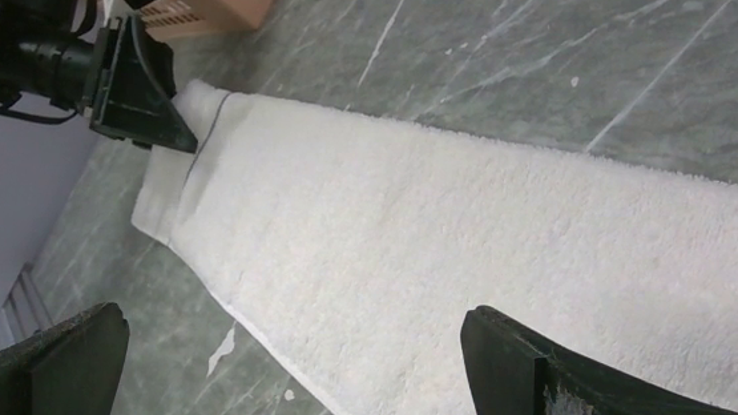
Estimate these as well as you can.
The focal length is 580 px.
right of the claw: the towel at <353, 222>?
yes
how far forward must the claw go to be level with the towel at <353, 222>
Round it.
0.15m
